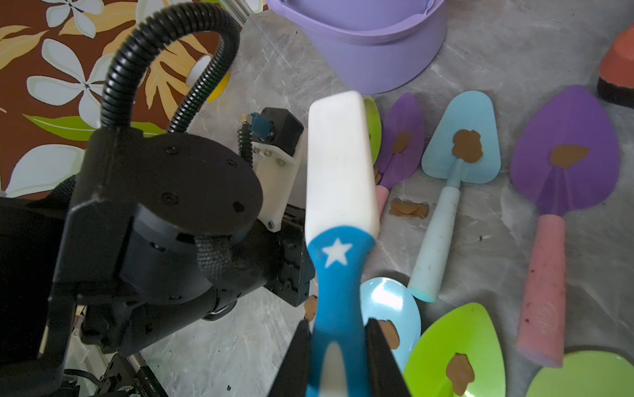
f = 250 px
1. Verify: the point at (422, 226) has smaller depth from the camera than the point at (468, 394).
No
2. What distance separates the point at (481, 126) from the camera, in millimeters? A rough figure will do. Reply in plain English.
245 mm, roughly.
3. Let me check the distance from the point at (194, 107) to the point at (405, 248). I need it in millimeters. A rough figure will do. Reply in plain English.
About 220 mm.
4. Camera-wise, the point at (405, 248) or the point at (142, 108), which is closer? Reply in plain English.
The point at (405, 248), I think.
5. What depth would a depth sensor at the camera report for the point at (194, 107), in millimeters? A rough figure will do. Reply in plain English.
Estimated at 159 mm.
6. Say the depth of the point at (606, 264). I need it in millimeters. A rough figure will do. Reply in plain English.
I'd estimate 177 mm.
